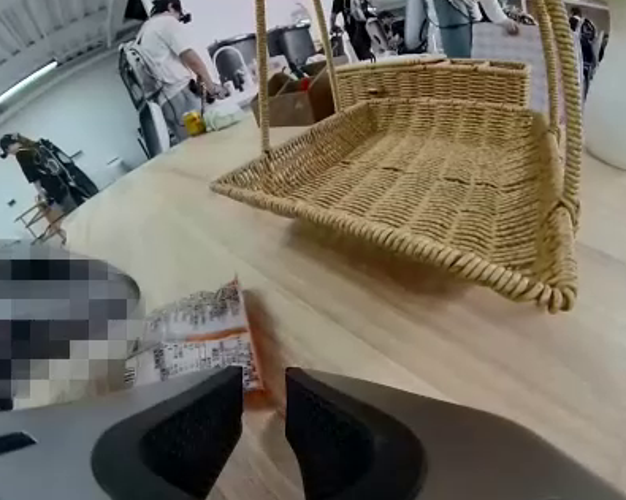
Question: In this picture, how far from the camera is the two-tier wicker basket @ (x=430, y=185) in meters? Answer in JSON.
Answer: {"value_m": 0.185}

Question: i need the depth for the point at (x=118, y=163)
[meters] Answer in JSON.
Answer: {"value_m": 3.525}

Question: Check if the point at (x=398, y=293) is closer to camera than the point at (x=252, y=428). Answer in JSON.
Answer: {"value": false}

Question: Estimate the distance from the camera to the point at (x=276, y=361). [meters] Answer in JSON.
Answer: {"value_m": 0.124}

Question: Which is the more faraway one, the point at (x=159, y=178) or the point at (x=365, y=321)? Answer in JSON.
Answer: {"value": "point at (x=159, y=178)"}

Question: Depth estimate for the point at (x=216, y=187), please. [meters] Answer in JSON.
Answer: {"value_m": 0.174}

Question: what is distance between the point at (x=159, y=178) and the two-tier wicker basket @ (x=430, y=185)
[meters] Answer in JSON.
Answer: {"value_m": 0.540}

